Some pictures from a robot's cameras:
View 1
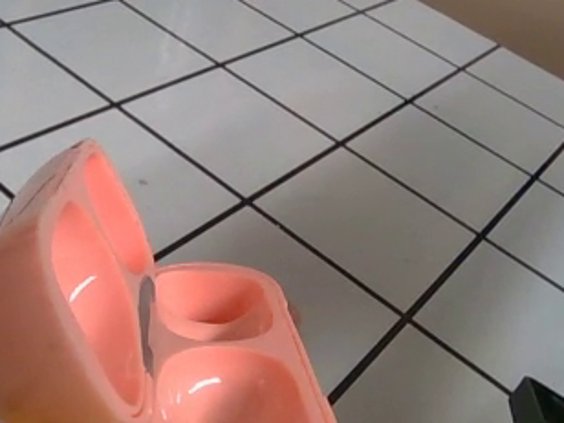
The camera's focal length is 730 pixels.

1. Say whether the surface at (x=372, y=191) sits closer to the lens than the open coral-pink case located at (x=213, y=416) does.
No
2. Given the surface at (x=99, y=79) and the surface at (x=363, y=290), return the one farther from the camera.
The surface at (x=99, y=79)
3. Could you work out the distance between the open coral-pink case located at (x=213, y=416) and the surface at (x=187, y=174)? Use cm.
Approx. 31.5 cm
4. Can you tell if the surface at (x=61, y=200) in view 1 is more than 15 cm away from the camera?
No
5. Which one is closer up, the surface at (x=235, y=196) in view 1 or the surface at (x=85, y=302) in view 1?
The surface at (x=85, y=302) in view 1
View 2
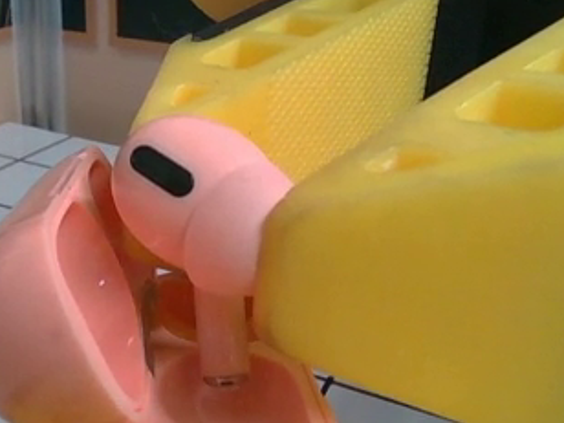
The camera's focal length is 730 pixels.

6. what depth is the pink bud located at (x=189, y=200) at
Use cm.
Approx. 6.8 cm
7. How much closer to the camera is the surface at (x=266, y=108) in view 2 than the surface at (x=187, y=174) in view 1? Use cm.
29.4 cm
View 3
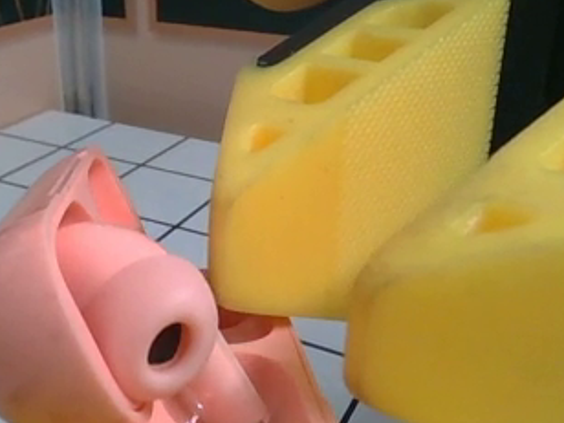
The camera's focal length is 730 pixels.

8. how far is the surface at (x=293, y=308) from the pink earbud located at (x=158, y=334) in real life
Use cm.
Approx. 2.8 cm
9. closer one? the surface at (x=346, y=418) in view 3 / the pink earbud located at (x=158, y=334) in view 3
The pink earbud located at (x=158, y=334) in view 3
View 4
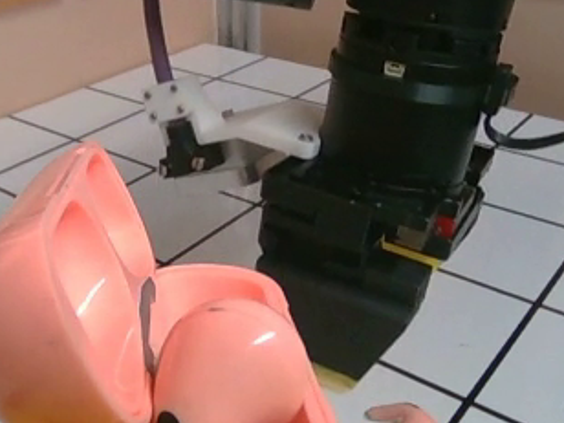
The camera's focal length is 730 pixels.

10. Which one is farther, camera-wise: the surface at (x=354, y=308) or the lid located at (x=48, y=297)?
The surface at (x=354, y=308)
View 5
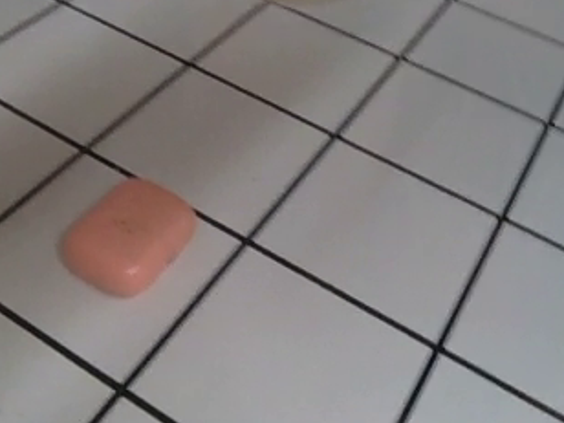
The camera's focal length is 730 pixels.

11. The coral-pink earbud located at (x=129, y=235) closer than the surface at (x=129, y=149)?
Yes
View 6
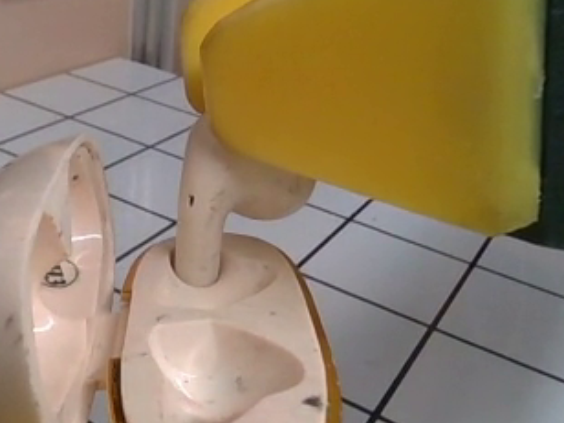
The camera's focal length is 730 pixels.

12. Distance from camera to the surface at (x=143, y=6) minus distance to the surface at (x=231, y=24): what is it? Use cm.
Approx. 80.8 cm
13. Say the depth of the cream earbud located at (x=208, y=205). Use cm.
Approx. 8.7 cm
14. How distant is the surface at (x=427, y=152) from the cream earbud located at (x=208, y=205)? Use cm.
Approx. 2.6 cm
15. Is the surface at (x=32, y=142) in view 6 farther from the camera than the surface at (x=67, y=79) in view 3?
No
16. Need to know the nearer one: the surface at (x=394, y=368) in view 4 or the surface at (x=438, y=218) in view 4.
The surface at (x=438, y=218) in view 4
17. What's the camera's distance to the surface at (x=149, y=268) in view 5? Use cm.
Approx. 31.2 cm
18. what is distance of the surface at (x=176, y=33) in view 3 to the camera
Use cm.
Approx. 82.7 cm
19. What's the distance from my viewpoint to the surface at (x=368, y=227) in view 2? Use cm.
Approx. 6.4 cm
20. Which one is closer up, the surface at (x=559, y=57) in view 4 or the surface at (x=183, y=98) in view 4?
The surface at (x=183, y=98) in view 4
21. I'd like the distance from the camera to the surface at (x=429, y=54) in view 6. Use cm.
Approx. 7.4 cm
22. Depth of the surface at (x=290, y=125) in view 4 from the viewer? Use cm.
Approx. 28.8 cm
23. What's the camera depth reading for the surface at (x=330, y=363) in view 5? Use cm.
Approx. 31.4 cm
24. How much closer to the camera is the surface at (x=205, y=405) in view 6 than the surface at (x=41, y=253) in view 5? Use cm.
25.2 cm
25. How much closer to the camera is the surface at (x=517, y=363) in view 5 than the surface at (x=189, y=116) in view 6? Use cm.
40.9 cm
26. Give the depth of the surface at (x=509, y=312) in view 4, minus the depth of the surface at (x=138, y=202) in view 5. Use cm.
10.2 cm
